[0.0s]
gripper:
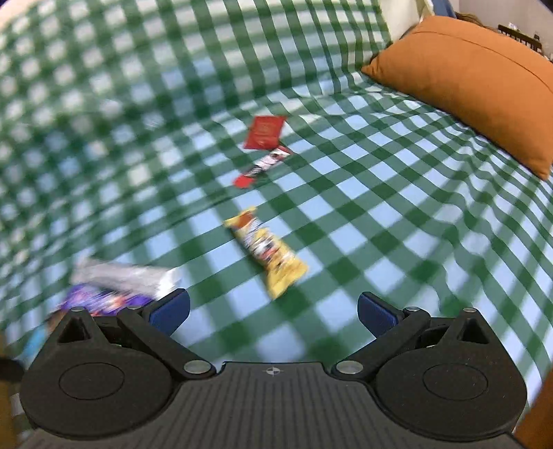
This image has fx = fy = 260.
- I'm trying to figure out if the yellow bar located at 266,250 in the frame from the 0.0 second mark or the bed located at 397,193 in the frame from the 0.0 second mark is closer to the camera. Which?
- the yellow bar
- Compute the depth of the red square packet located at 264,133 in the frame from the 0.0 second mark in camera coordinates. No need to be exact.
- 40 cm
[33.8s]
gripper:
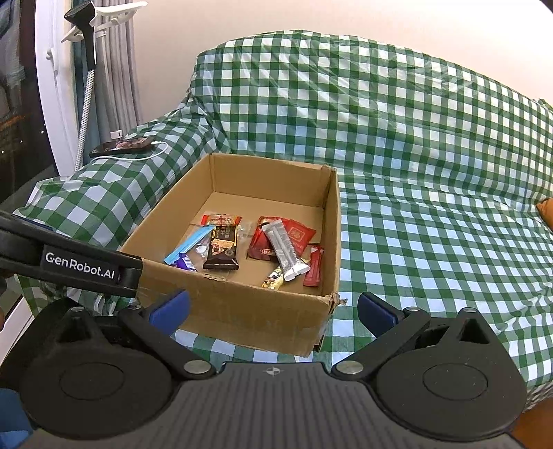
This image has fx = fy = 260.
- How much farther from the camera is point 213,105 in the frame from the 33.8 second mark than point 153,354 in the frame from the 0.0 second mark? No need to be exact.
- 65 cm
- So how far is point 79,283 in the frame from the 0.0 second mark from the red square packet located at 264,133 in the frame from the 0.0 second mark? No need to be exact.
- 35 cm
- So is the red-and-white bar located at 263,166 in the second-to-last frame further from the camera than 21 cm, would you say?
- yes
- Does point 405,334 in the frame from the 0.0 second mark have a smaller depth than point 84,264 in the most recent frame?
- yes
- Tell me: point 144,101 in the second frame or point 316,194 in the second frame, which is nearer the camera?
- point 316,194 in the second frame
